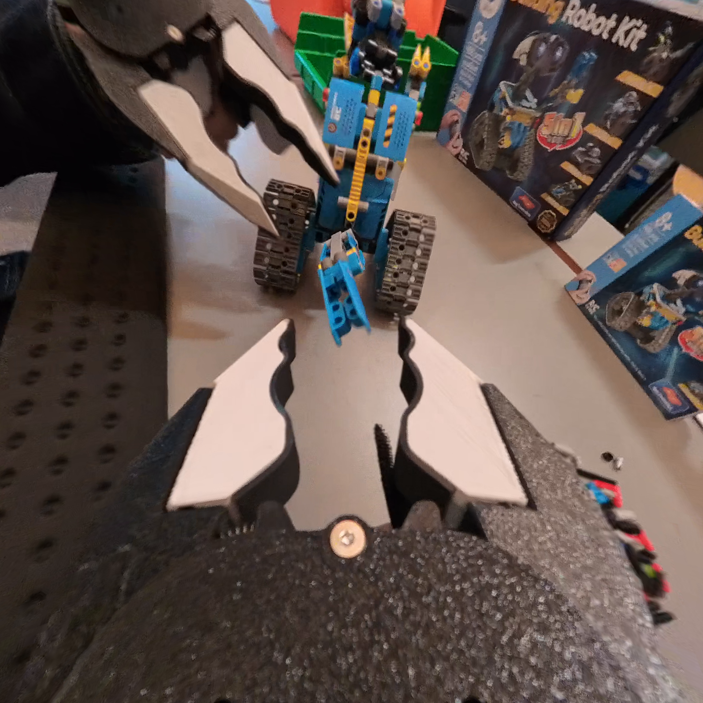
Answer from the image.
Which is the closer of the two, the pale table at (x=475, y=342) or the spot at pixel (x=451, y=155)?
the pale table at (x=475, y=342)
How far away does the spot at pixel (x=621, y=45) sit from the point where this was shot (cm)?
30.5cm
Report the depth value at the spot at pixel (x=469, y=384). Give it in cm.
9.2cm
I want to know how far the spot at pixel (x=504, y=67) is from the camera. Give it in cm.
41.9cm
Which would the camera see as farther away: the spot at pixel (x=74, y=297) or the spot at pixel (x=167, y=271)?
the spot at pixel (x=167, y=271)
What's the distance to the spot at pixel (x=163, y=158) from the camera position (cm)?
38.3cm
